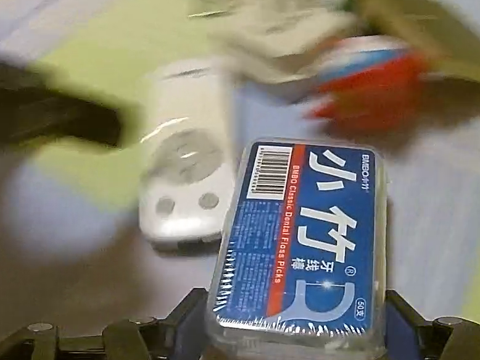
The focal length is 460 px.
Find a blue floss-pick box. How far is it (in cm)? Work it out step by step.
Position in the image: (302, 251)
Edge pixels: (219, 248), (386, 262)
Size in pixels = √((386 - 219)² + (262 - 248)²) = 168 px
Real size ≈ 5.0 cm
Depth = focal length · real size / size in pixels = 460 · 5.0 / 168 = 13.7 cm
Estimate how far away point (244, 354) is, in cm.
12.6
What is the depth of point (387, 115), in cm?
20.2
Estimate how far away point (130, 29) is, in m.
0.288
